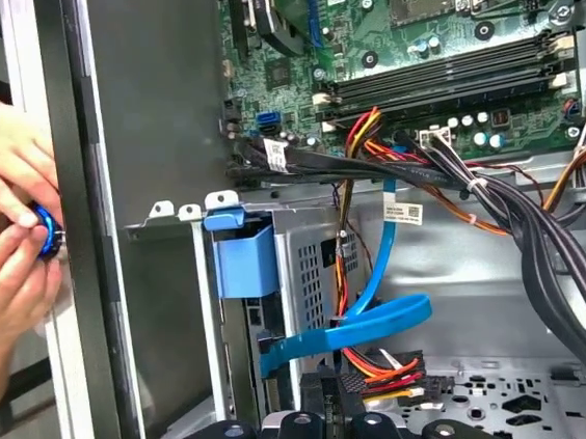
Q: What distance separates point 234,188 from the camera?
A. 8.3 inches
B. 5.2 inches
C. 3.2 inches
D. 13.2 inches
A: D.
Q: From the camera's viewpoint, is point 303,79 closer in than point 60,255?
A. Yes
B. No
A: A.
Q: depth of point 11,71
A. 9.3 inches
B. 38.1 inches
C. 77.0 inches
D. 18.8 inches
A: D.
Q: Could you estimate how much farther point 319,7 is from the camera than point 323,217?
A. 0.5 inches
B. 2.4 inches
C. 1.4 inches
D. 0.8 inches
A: B.
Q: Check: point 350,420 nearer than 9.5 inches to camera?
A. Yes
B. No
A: A.
